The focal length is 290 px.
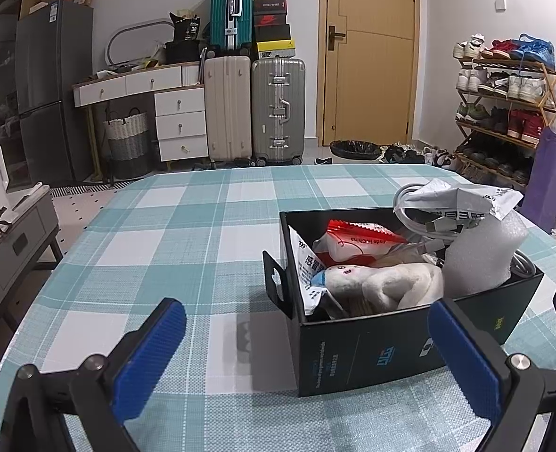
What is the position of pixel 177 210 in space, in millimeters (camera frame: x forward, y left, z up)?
(402, 146, 21)

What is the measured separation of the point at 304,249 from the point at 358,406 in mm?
116

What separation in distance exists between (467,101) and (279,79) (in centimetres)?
124.9

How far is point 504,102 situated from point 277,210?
5.349 ft

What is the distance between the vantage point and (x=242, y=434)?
139mm

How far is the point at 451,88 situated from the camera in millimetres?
1798

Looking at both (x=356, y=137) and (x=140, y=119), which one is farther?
(x=356, y=137)

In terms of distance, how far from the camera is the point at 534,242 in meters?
0.292

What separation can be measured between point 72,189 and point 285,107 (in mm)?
1673

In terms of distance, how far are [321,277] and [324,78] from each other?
7.638 ft

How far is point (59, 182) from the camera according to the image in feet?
5.780

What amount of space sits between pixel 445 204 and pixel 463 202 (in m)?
0.013

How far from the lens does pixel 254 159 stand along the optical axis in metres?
1.944

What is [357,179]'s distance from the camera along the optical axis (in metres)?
0.500

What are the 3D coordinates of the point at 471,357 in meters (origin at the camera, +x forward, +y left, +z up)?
(0.070, -0.060, -0.043)

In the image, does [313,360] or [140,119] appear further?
[140,119]

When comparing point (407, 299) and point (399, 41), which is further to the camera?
point (399, 41)

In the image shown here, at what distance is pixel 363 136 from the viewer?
242.8cm

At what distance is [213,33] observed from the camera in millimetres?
1520

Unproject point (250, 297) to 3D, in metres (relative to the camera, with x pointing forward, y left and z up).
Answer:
(0.249, 0.024, -0.062)

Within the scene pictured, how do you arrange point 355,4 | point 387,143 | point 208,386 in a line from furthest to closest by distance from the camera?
point 387,143
point 355,4
point 208,386

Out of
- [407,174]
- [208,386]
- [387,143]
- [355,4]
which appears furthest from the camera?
[387,143]

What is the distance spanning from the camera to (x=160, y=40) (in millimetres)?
1668
